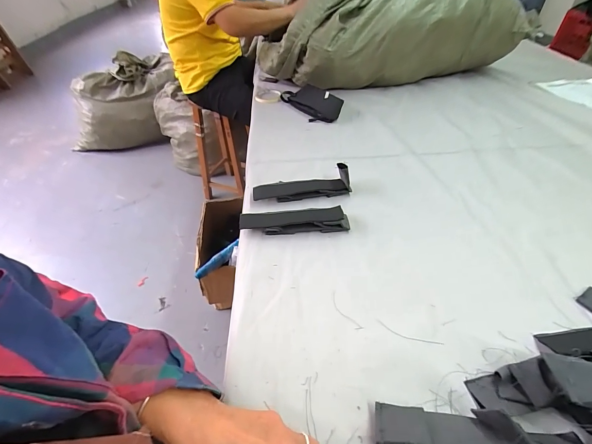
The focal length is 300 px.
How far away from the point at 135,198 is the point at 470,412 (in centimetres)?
185.9

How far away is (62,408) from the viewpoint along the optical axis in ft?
0.478

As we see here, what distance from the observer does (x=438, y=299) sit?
0.433m

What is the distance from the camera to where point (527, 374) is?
0.341 meters

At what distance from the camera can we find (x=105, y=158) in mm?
2146

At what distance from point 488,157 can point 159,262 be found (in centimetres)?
137.6

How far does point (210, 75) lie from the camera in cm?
119.5

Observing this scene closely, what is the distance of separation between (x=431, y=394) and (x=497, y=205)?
1.291ft

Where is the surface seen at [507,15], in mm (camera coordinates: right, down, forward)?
(676, -661, 955)

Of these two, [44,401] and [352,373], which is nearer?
[44,401]

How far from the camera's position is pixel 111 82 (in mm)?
2069

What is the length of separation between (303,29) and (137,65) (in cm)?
178.2

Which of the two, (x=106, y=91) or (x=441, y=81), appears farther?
(x=106, y=91)

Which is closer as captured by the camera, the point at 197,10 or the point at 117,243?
the point at 197,10

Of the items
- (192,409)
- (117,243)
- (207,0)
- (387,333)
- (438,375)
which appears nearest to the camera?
(192,409)

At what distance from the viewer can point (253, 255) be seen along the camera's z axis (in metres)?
0.501

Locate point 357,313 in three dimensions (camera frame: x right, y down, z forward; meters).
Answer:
(0.088, 0.129, 0.423)

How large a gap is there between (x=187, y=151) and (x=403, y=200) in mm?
1546

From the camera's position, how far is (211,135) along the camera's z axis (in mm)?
1754

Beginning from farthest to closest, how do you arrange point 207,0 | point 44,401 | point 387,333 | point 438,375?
point 207,0, point 387,333, point 438,375, point 44,401

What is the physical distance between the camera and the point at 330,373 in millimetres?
367

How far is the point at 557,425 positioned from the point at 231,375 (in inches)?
14.24

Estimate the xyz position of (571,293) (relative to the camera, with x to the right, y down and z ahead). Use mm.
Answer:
(400, 104, 433)
